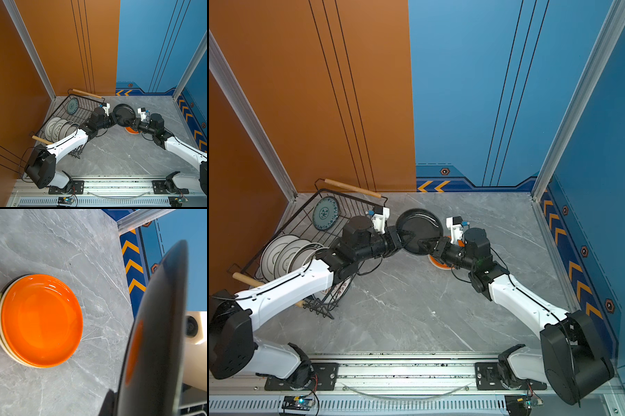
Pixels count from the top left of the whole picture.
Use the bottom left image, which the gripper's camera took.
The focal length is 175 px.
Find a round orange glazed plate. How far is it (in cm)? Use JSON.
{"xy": [42, 321], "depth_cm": 32.1}
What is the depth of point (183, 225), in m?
0.667
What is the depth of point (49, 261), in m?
0.377
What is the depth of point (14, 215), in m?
0.325
